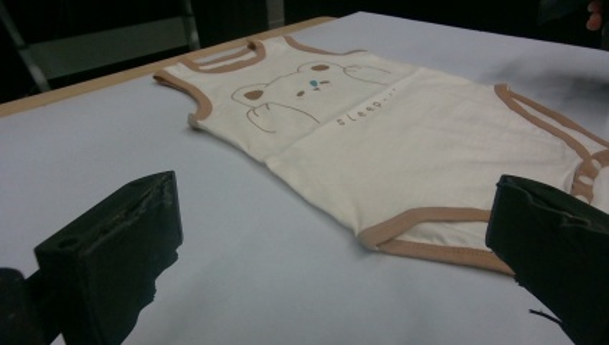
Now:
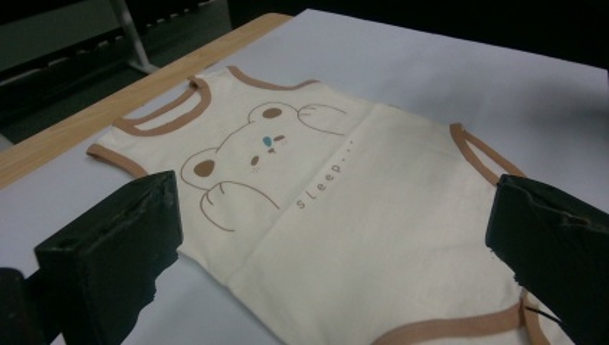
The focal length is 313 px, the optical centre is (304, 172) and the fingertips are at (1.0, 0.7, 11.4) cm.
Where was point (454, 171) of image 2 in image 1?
[497, 115]
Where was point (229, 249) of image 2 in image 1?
[269, 142]
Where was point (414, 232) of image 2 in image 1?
[453, 148]
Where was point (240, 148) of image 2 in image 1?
[288, 85]
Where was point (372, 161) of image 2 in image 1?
[413, 102]
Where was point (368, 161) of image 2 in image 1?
[409, 102]
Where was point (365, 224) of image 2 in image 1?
[403, 140]
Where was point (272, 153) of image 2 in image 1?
[317, 90]
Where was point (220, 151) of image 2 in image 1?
[269, 86]
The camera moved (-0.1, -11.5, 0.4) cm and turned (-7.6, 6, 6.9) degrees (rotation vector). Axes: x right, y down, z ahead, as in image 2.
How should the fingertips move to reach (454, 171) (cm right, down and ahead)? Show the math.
Match in image 1: (497, 115)
Lens distortion: small
With the camera's turn undone = (497, 115) rotated by (7.6, -6, -6.9) degrees = (450, 55)
Shift in y = 55 - 171 = -116 px
Pixels from centre = 55 - 172 = -117 px
Depth = (focal length * move down - pixels from centre * move ahead) / shift = (313 * (-11.5) - (-117) * 0.4) / (-116) = (-3599.5 - (-46.8)) / (-116) = -3552.7 / (-116) = 30.6 cm
Right of the camera = (x - centre x) * depth / focal length = (454 - 304) * 30.6 / 313 = 14.7 cm
Down from the camera = (y - centre y) * depth / focal length = (171 - 172) * 30.6 / 313 = -0.1 cm
Offset = (right, down, depth) - fingertips = (14.7, -0.1, 30.6) - (1.0, 0.7, 11.4) = (13.7, -0.8, 19.2) cm
Would the fingertips close on that exact spot? no
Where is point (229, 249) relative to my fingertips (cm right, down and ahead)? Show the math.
Match in image 1: (269, 142)
Lens distortion: small
With the camera's turn undone = (269, 142) rotated by (7.6, -6, -6.9) degrees = (228, 105)
Shift in y = 105 - 249 = -144 px
Pixels from centre = 105 - 172 = -67 px
Depth = (focal length * move down - pixels from centre * move ahead) / shift = (313 * (-11.5) - (-67) * 0.4) / (-144) = (-3599.5 - (-26.8)) / (-144) = -3572.7 / (-144) = 24.8 cm
Right of the camera = (x - centre x) * depth / focal length = (229 - 304) * 24.8 / 313 = -5.9 cm
Down from the camera = (y - centre y) * depth / focal length = (249 - 172) * 24.8 / 313 = 6.1 cm
Offset = (right, down, depth) - fingertips = (-5.9, 6.1, 24.8) - (1.0, 0.7, 11.4) = (-6.9, 5.4, 13.4) cm
Would the fingertips close on that exact spot? no
